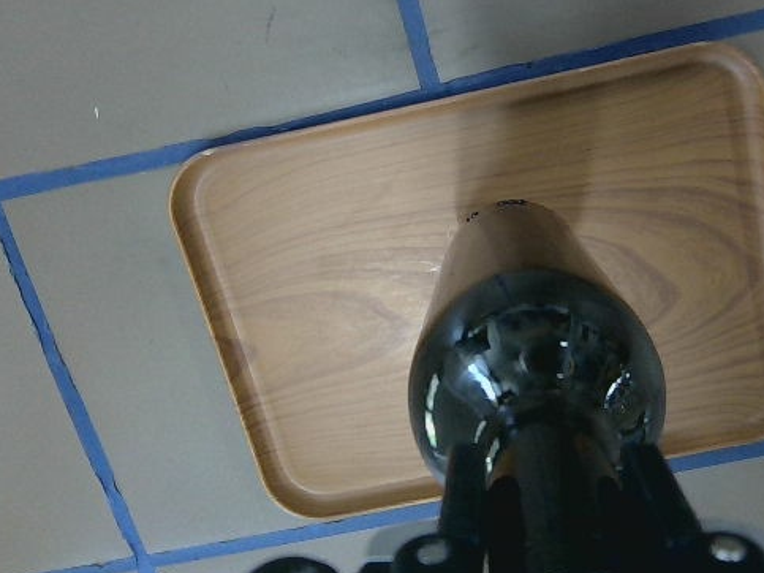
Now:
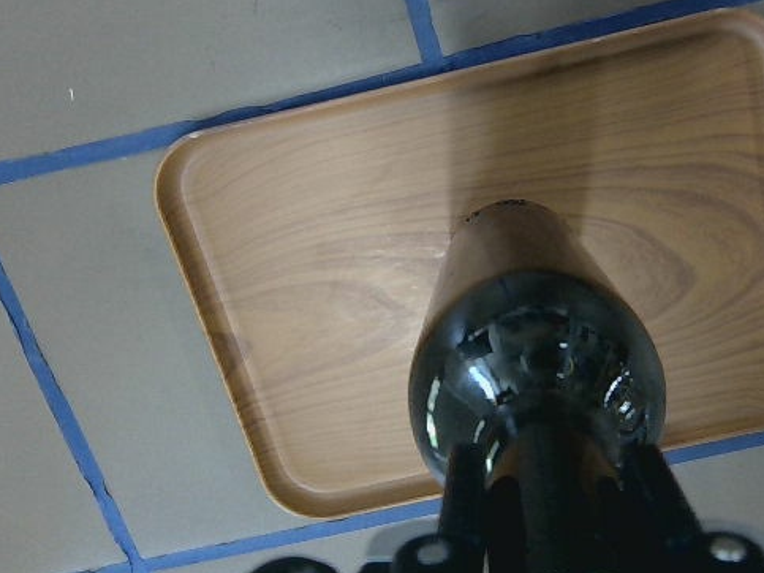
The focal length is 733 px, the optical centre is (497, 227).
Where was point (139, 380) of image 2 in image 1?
[150, 382]
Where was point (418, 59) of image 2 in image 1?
[417, 85]
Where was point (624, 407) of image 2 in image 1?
moved
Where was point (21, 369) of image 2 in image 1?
[40, 369]
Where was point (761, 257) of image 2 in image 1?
[741, 277]
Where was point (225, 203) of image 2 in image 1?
[235, 216]
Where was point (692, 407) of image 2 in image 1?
[675, 420]
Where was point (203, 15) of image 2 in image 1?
[219, 41]
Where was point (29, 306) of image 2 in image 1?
[50, 309]
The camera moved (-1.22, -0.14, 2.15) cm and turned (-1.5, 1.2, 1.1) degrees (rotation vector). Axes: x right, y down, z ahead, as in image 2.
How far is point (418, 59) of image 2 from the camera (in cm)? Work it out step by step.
Same point in image 1: (417, 85)
Lens distortion: small
Corrected for the turn = (417, 85) rotated by (1.5, -1.2, -1.1) degrees = (398, 66)
Parallax in x = 398 − 418 = -20 px
Pixels from centre = 398 − 497 = -99 px
Depth = (focal length × move right − pixels from centre × move ahead) / parallax = (733 × (-1.22) − (-99) × 2.15) / (-20) = (-894.26 − (-212.85)) / (-20) = -681.41 / (-20) = 34.1 cm
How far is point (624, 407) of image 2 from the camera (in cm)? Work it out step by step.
Same point in image 1: it moved, so can't triangulate
Depth ≈ 18.4 cm
